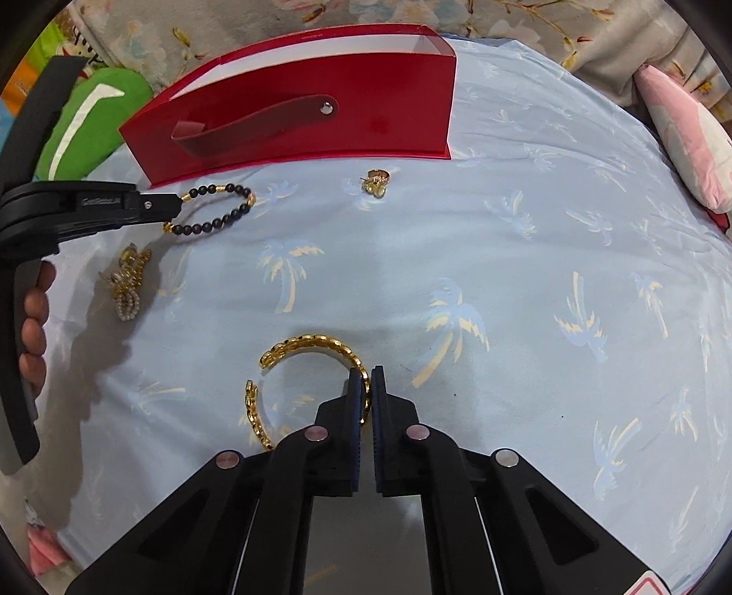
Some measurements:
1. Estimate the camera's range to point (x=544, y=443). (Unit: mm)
103 mm.
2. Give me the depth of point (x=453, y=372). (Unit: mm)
The depth is 126 mm.
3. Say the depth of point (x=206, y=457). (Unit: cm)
I'd say 11.0 cm.
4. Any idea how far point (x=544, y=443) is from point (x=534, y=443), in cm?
Approximately 0.6 cm.
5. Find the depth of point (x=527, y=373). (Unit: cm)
I'd say 12.2 cm.
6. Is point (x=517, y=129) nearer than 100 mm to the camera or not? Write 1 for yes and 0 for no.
0
